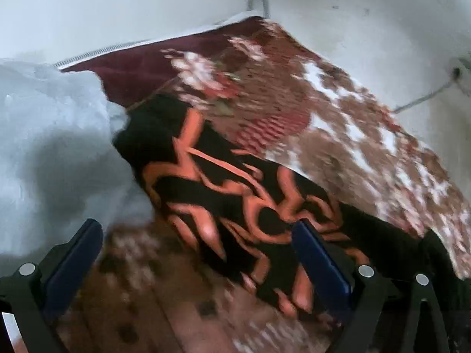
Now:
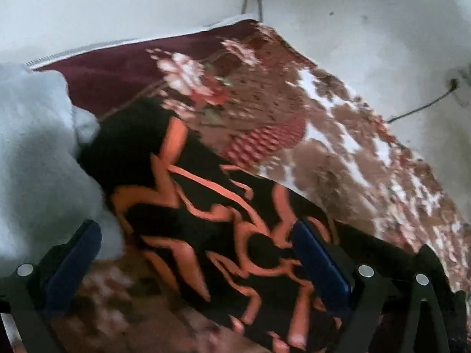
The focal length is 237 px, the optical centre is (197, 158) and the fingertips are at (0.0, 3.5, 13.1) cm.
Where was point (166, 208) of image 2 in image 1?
[188, 180]
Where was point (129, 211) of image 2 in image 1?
[157, 183]
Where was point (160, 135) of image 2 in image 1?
[180, 123]
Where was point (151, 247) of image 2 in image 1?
[175, 213]
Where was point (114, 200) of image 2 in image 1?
[144, 174]
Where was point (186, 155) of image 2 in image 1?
[202, 140]
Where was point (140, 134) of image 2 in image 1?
[163, 122]
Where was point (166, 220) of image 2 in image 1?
[187, 190]
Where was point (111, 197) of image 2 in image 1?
[141, 172]
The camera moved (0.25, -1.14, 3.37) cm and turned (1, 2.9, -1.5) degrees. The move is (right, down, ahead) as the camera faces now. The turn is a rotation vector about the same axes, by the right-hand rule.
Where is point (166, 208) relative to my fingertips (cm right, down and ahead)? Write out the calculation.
Same point in image 1: (188, 180)
Lens distortion: small
Without the rotation = (188, 180) rotated by (-1, -2.9, 1.5) degrees = (175, 184)
Disparity in y = 184 - 208 = -24 px
Pixels from centre = 184 - 158 = 26 px
Depth = (focal length * move down - pixels from centre * move ahead) / disparity = (237 * (-1.14) - 26 * 3.37) / (-24) = (-270.18 - 87.62) / (-24) = -357.8 / (-24) = 14.9 cm
Right of the camera = (x - centre x) * depth / focal length = (166 - 197) * 14.9 / 237 = -1.9 cm
Down from the camera = (y - centre y) * depth / focal length = (208 - 158) * 14.9 / 237 = 3.1 cm
Offset = (right, down, depth) - fingertips = (-1.9, 3.1, 14.9) - (0.0, 3.5, 13.1) = (-1.9, -0.4, 1.8) cm
Between the fingers? no
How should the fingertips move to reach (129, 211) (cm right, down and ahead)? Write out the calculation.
Same point in image 1: (157, 183)
Lens distortion: too large to triangulate
Estimated depth ~ 14.0 cm
Right of the camera ~ -4.2 cm
Down from the camera ~ 3.3 cm
Offset = (right, down, depth) - fingertips = (-4.2, 3.3, 14.0) - (0.0, 3.5, 13.1) = (-4.2, -0.2, 0.9) cm
Between the fingers? maybe
